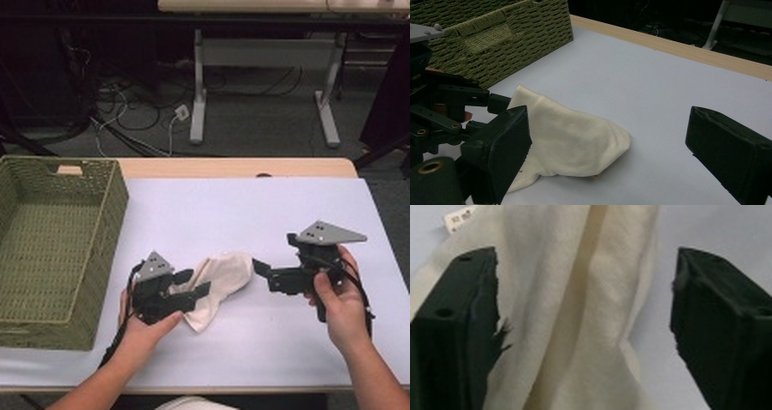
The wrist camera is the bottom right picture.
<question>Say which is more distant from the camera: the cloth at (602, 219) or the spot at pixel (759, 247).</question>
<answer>The spot at pixel (759, 247).</answer>
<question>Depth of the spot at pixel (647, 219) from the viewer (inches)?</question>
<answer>Approximately 3.6 in.</answer>
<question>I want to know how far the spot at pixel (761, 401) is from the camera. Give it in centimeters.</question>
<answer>Approximately 8.3 cm.</answer>
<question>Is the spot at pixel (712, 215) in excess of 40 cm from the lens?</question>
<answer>Nope.</answer>
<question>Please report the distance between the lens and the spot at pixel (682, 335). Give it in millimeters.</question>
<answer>Approximately 101 mm.</answer>
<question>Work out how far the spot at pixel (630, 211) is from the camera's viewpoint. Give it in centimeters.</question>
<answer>Approximately 9.0 cm.</answer>
